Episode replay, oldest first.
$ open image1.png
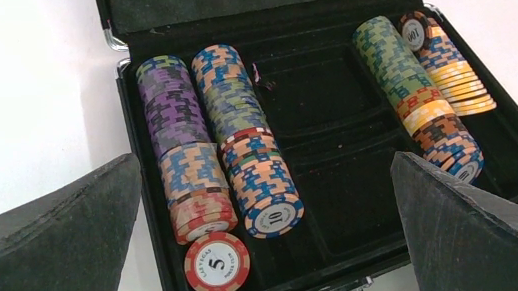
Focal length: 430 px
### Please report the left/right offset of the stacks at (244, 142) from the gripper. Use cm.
left: 1.6

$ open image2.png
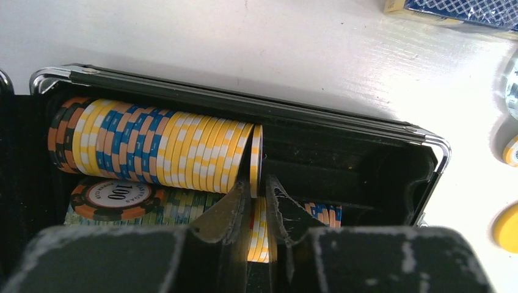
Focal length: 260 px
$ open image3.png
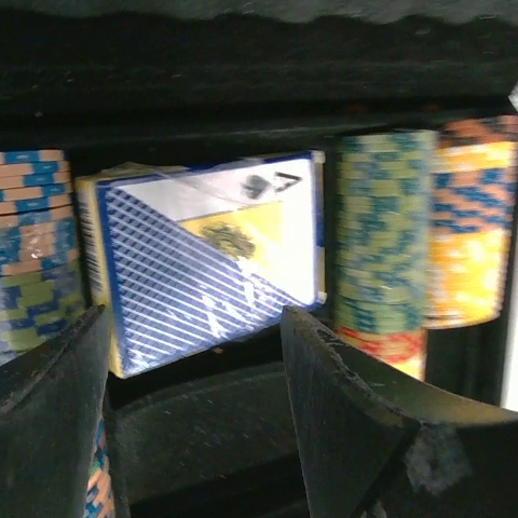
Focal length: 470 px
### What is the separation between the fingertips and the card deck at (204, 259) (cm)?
2.7

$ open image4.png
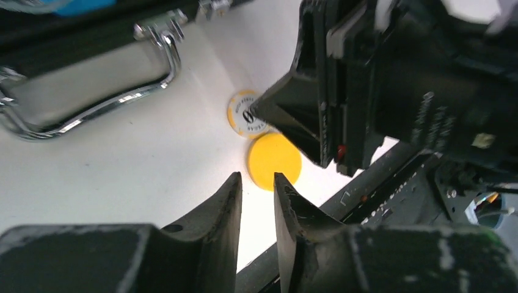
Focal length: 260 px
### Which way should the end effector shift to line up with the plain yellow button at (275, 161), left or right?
right

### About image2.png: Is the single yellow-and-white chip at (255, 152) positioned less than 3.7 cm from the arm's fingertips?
Yes

